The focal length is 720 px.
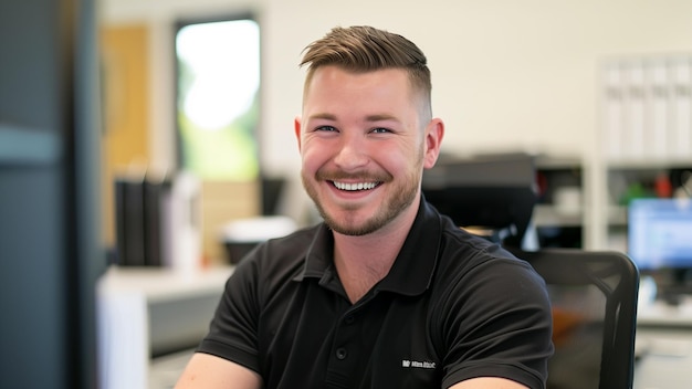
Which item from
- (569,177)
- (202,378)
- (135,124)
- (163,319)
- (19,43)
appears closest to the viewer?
(19,43)

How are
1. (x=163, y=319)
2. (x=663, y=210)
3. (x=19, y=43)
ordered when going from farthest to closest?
(x=663, y=210) → (x=163, y=319) → (x=19, y=43)

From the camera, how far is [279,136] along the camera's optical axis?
14.5ft

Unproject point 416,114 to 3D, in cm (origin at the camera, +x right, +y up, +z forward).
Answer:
(9, 11, 95)

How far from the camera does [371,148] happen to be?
0.92m

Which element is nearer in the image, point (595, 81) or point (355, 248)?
point (355, 248)

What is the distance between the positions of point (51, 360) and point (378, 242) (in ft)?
2.94

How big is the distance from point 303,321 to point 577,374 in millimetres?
427

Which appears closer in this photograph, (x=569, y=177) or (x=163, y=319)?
(x=163, y=319)

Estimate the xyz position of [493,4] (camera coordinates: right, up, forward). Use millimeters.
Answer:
(366, 470, 1788)

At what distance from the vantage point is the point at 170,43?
203 inches

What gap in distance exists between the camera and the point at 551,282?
116 centimetres

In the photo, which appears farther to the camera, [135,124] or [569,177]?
[135,124]

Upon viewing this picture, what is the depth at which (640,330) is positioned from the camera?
1.95m

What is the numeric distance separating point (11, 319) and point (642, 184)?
3.59 metres

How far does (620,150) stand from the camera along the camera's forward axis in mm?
3324

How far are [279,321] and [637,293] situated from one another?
1.77 feet

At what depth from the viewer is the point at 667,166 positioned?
10.9 ft

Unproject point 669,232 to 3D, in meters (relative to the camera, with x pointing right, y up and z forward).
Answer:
(1.31, -0.15, 2.93)

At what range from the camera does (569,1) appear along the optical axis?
1.18 meters

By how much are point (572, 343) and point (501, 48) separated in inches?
78.5

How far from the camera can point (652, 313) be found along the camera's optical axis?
2369 millimetres

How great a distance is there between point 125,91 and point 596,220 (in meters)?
3.41
